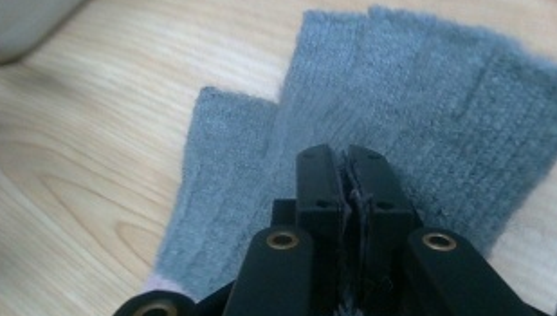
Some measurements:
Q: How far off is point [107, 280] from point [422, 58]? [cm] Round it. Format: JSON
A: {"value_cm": 14}
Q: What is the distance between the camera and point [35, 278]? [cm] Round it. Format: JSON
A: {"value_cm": 16}
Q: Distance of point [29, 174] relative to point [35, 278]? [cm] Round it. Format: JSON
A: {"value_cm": 5}
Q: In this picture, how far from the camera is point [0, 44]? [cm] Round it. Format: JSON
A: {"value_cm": 22}
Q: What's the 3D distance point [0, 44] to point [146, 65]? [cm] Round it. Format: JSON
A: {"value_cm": 8}
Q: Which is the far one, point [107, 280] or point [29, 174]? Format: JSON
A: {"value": "point [29, 174]"}
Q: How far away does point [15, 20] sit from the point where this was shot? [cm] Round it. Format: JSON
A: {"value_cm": 21}
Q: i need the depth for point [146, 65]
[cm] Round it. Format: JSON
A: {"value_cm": 21}
